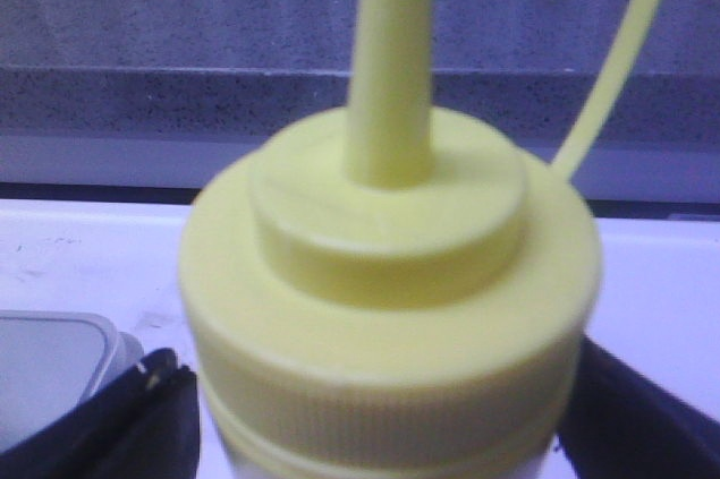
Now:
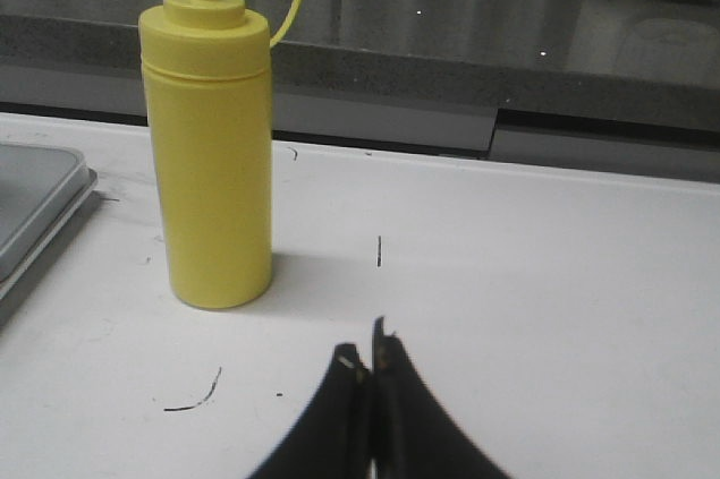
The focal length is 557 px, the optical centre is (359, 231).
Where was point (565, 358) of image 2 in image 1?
out of view
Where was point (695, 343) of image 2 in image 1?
out of view
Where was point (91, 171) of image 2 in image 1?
[129, 345]
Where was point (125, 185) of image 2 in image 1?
[187, 341]
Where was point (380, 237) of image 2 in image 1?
hidden
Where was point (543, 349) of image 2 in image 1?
out of view
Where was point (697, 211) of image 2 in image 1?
out of view
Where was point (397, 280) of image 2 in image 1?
out of view
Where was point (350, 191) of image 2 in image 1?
hidden
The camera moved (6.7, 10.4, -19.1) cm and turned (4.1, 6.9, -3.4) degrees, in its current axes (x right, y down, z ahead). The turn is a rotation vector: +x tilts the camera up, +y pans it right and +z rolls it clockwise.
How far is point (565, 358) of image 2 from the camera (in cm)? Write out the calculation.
Same point in image 1: out of view, so can't triangulate
Estimated depth ≈ 33.3 cm
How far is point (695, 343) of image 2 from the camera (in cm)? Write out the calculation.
Same point in image 1: out of view, so can't triangulate
Estimated depth ≈ 35.5 cm
